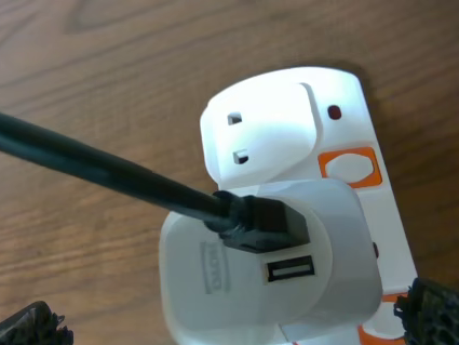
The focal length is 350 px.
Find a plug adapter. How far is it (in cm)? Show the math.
Location: (248, 301)
Edges: (161, 284), (372, 245)
Apparent size = √((372 − 161)² + (284 − 245)²) = 215 px
True size ≈ 6.3 cm
Distance = focal length × true size ÷ apparent size = 350 × 6.3 ÷ 215 = 10.3 cm
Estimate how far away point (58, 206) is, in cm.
21.4
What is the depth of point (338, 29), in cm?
16.9
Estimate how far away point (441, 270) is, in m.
0.130
